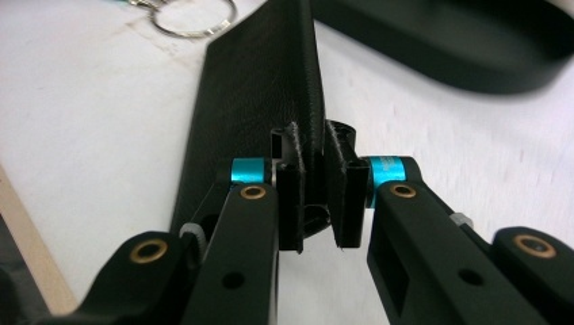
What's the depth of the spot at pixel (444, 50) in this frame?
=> About 21.9cm from the camera.
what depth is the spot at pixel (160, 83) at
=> Close to 23.6cm.
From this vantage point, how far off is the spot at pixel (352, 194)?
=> About 8.6cm.
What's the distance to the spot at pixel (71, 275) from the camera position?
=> Around 14.8cm.
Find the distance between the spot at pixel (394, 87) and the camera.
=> 23.8cm from the camera.
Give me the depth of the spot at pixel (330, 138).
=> 10.0cm from the camera.
